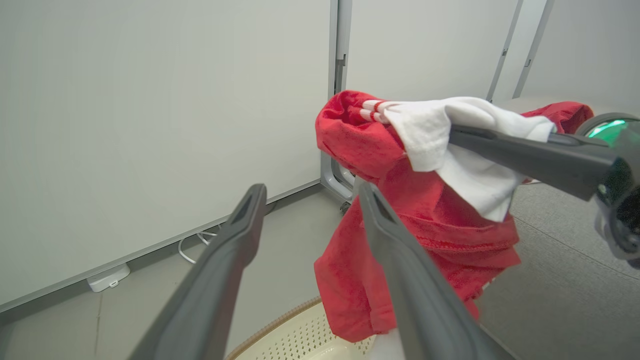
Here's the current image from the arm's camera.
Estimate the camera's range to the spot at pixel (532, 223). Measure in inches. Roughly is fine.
14 in from the camera.
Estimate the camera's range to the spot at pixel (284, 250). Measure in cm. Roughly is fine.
Approximately 74 cm.
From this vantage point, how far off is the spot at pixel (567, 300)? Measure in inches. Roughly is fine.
The depth is 12 in.
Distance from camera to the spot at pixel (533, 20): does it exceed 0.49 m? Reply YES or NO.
YES
